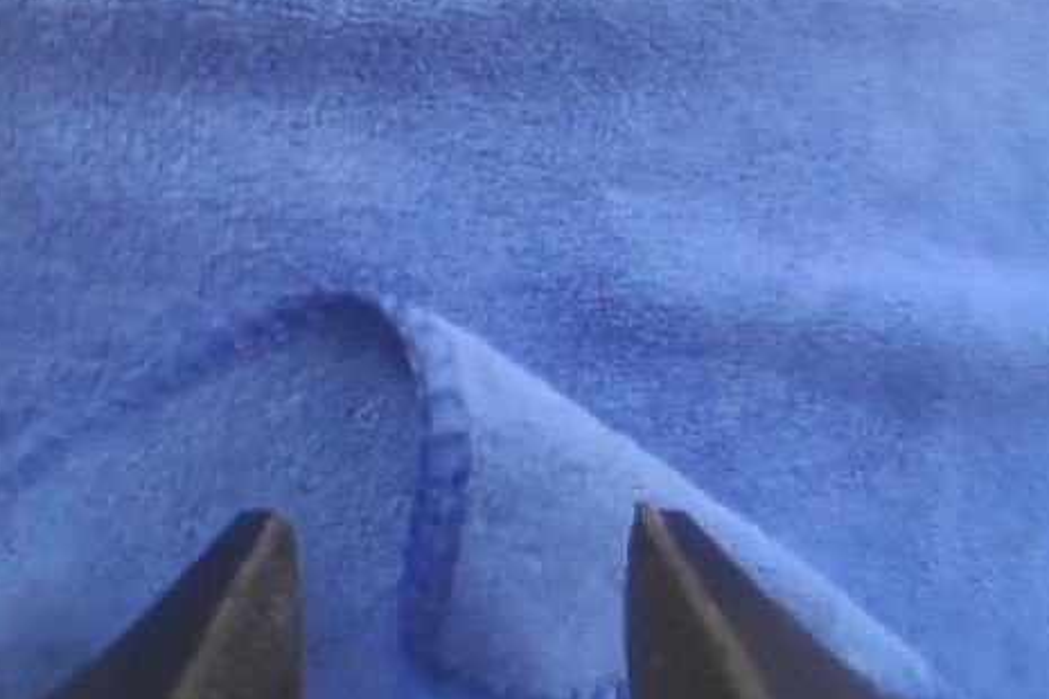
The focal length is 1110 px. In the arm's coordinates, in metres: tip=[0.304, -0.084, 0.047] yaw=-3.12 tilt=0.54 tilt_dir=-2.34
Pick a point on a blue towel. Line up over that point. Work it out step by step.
Blue towel: pixel (443, 181)
Spot straight below the gripper: (394, 551)
Gap right in the picture ≈ 0.012 m
Gap up in the picture ≈ 0.048 m
Picture right, in the arm's axes = (cos(yaw), sin(yaw)) = (cos(-3.12), sin(-3.12)) = (-1.000, -0.022)
Picture up, in the arm's axes = (-sin(yaw), cos(yaw)) = (0.022, -1.000)
Move = gap right × picture right + gap up × picture up = 0.012 × (-1.000, -0.022) + 0.048 × (0.022, -1.000) = (-0.011, -0.048) m
New position = tip + move = (0.304, -0.084) + (-0.011, -0.048) = (0.293, -0.132) m
Distance to move = √((-0.011)² + (-0.048)²) = 0.049 m
Lined up before moving (within 0.02 m)? 0.049 ≥ 0.02, so no
